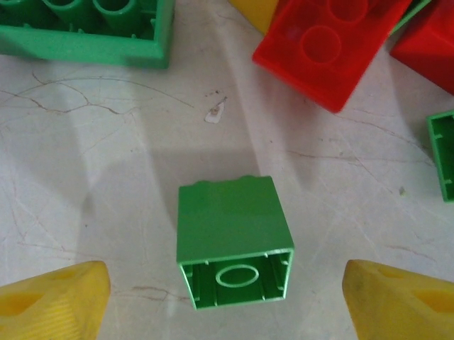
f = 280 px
Q: Does the green lego seen at (235, 247) fit in 1.4 centimetres of space side to side?
A: nope
Q: What is the distance between the red lego seen at (320, 44) and the green lego seen at (235, 247), measured point to point in centimetres? Round it. Write numbers in words.
A: seven centimetres
